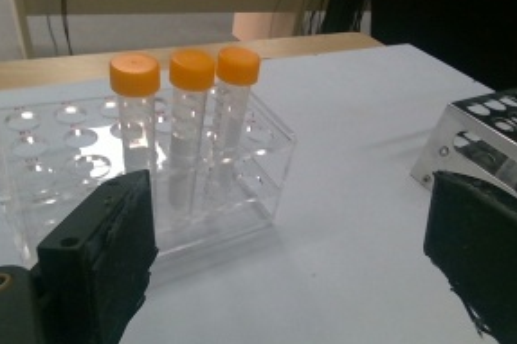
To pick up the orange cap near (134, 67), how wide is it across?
20mm
